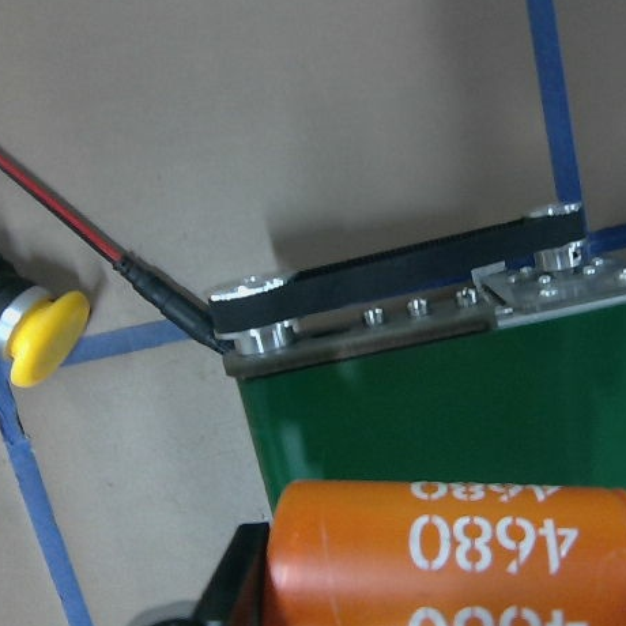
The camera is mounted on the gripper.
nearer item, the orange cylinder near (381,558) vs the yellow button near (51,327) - The orange cylinder.
